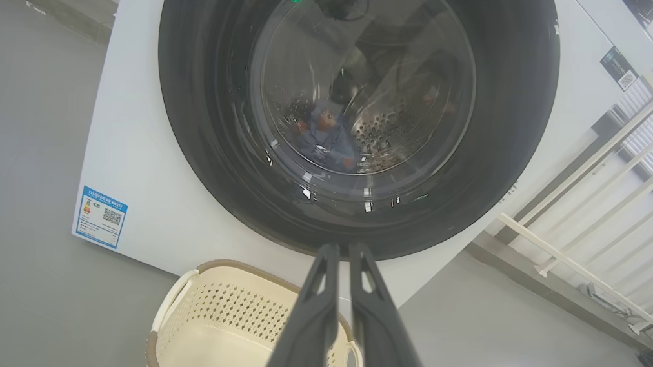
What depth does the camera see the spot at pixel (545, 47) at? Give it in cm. Somewhere near 35.3 cm.
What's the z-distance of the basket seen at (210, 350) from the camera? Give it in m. The basket seen at (210, 350) sits about 0.535 m away.
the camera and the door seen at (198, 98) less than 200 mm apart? No
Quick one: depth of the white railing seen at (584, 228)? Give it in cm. About 146.7 cm.
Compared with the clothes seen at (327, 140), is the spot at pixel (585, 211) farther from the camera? Yes
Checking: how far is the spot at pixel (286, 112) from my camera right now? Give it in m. Maybe 0.462 m.
